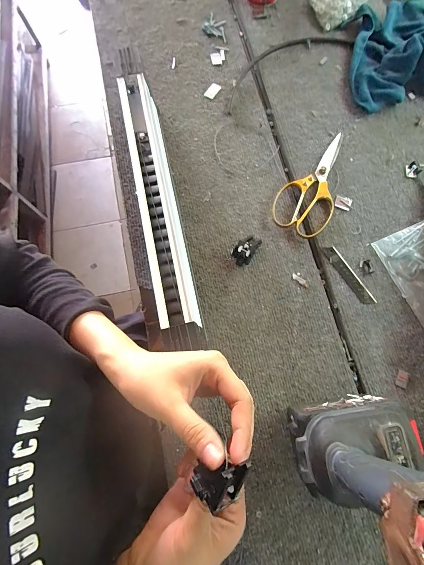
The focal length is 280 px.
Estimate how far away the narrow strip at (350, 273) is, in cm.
40.5
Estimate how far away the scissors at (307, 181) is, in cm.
43.6
